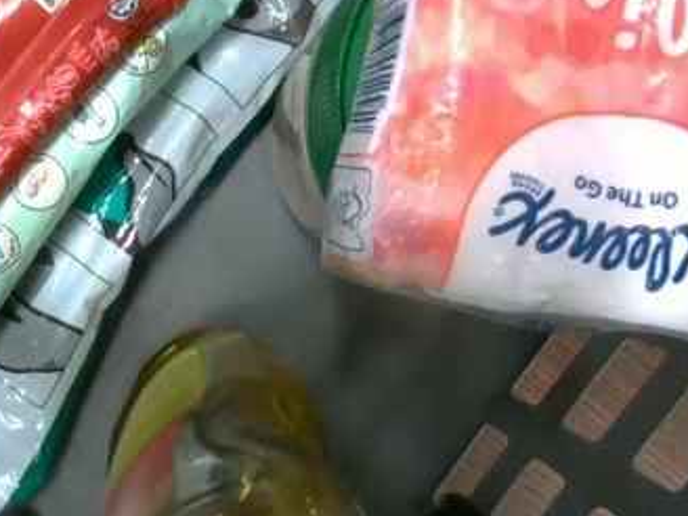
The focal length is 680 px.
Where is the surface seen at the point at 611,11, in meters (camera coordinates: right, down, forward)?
(0.031, -0.029, 0.089)

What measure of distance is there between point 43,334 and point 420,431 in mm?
111

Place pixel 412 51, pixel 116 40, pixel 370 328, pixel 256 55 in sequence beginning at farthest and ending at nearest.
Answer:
1. pixel 370 328
2. pixel 256 55
3. pixel 116 40
4. pixel 412 51

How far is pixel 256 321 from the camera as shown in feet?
0.635

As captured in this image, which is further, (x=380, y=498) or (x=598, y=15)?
(x=380, y=498)

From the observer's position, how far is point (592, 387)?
0.556ft

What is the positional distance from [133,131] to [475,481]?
127 mm

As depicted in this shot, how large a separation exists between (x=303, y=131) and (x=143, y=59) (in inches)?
1.69

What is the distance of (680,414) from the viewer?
0.479ft

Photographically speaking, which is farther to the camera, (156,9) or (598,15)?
(156,9)

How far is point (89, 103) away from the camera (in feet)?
0.477

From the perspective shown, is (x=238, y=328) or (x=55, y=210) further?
(x=238, y=328)

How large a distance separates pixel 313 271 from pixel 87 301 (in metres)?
0.064

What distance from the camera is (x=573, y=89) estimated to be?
8.8cm

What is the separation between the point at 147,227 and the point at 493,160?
0.342ft

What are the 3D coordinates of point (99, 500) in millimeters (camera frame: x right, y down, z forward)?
(-71, 71, 187)

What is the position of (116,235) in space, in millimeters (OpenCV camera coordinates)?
(-57, -6, 165)

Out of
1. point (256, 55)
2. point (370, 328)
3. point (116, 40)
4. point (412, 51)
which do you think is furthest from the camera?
point (370, 328)

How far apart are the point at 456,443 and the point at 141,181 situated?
11.6 cm

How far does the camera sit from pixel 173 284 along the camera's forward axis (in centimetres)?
18.6

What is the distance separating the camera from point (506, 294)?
0.090 metres

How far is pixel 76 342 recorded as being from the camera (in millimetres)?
166

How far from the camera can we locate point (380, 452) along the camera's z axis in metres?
0.205
